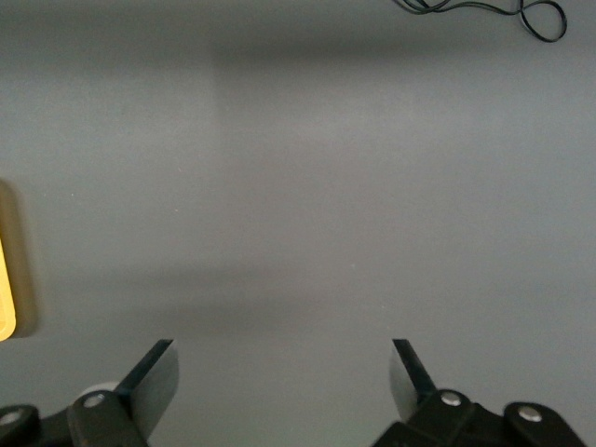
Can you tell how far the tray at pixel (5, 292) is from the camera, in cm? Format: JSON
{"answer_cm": 55.7}
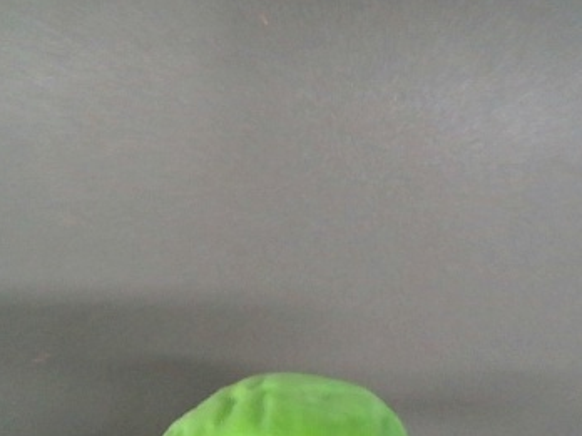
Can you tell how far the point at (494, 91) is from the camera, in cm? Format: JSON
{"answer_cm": 26.4}
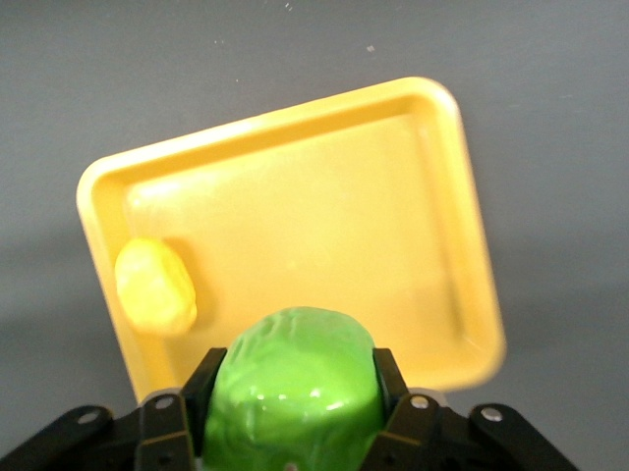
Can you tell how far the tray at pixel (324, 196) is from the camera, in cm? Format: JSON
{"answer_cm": 34.0}
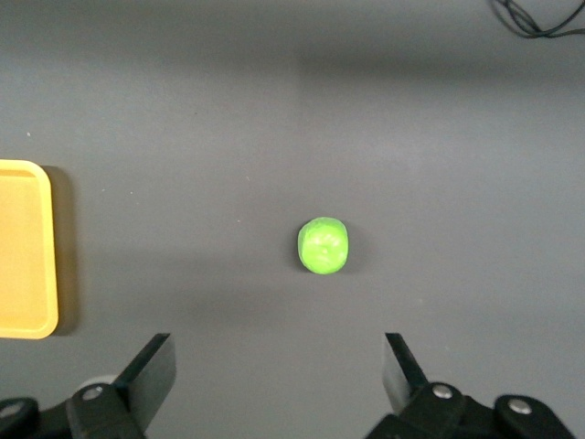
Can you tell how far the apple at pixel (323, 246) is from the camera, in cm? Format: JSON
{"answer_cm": 44.6}
